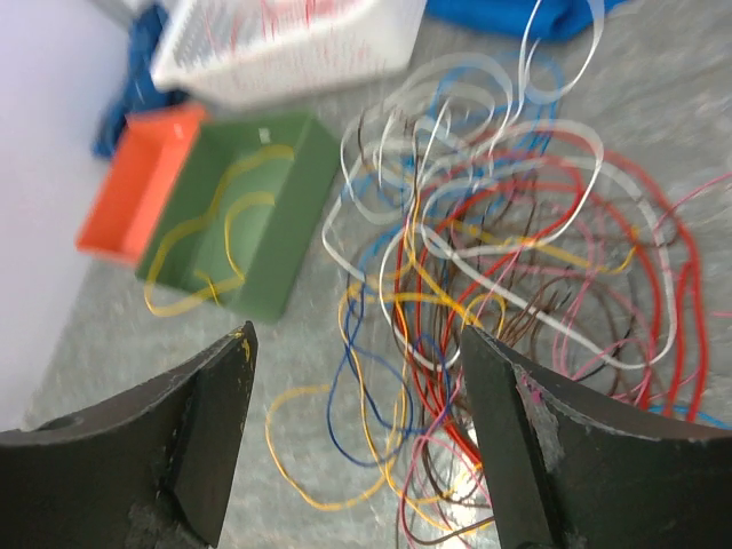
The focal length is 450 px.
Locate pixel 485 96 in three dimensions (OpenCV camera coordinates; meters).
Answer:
(0.105, -0.155, 0.385)

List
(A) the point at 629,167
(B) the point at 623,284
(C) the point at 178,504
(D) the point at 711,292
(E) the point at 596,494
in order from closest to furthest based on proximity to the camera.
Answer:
1. (E) the point at 596,494
2. (C) the point at 178,504
3. (D) the point at 711,292
4. (B) the point at 623,284
5. (A) the point at 629,167

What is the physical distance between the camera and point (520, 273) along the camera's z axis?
1.023ft

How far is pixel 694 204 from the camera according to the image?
0.272m

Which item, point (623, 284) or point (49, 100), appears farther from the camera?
point (49, 100)

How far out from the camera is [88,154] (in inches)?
29.54

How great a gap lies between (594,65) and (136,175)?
23.39 inches

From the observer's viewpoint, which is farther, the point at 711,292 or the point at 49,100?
the point at 49,100

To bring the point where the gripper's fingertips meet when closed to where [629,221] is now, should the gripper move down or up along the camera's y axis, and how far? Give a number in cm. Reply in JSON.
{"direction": "up", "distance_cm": 5.6}

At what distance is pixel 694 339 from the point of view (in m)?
0.248

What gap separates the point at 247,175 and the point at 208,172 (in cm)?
4.8

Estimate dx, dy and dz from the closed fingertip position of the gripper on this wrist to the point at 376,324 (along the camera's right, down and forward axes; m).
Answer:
(0.012, 0.019, 0.216)

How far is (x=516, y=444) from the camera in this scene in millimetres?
98

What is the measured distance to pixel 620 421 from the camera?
2.87 inches

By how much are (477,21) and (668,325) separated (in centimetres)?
31.4

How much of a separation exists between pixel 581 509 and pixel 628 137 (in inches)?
12.29

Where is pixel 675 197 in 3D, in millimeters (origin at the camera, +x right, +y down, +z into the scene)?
(197, -50, 279)

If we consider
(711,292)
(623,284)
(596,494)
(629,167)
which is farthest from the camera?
(629,167)

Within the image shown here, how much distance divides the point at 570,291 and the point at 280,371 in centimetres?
24.9

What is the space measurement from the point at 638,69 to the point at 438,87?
0.164 meters

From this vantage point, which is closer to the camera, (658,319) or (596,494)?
(596,494)

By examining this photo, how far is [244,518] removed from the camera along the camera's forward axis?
1.205 feet

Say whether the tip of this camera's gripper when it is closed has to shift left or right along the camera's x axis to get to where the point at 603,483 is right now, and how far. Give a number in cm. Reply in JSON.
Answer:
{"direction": "right", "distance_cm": 3.6}

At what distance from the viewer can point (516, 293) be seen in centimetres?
31.0

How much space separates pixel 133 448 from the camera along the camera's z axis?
0.229ft

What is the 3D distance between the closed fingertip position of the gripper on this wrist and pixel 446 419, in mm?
179

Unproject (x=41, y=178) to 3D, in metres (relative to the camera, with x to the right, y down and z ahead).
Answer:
(-0.507, -0.152, 0.696)
